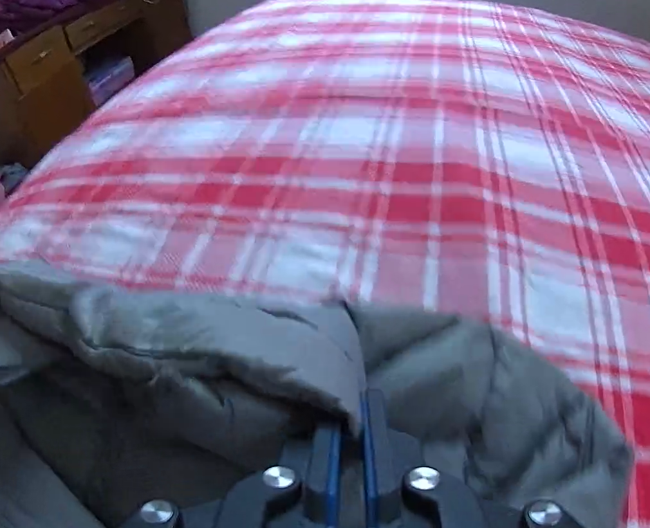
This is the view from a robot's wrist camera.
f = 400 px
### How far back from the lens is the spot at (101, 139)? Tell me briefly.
41.6 cm.

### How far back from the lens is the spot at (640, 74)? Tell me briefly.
45.3 cm.

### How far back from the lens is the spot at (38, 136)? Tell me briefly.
120.0 cm.

